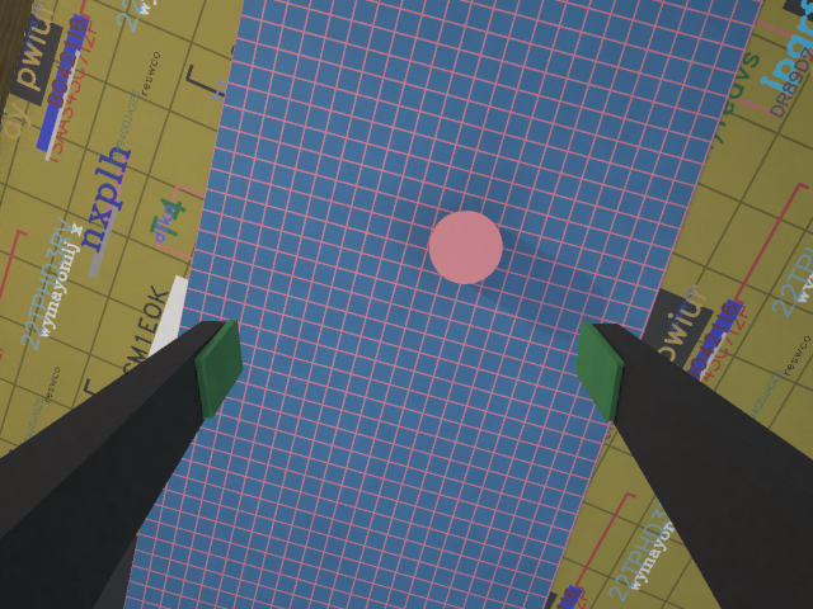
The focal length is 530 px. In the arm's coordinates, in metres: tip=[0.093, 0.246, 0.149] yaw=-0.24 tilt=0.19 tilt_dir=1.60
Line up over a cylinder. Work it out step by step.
Cylinder: pixel (465, 246)
Where the gripper would land: (427, 266)
Gap right in the image ~ 0.019 m
Gap up in the image ~ 0.013 m
Image right, in the arm's axes = (cos(yaw), sin(yaw)) = (cos(-0.24), sin(-0.24)) = (0.971, -0.238)
Image up, in the arm's axes = (-sin(yaw), cos(yaw)) = (0.238, 0.971)
Move = gap right * image right + gap up * image up = 0.019 * (0.971, -0.238) + 0.013 * (0.238, 0.971) = (0.022, 0.008) m
Goal = tip + move = (0.093, 0.246) + (0.022, 0.008) = (0.115, 0.254) m
Distance to move = sqrt(0.022**2 + 0.008**2) = 0.023 m
Lined up before moving (within 0.02 m)? 0.023 >= 0.02, so no
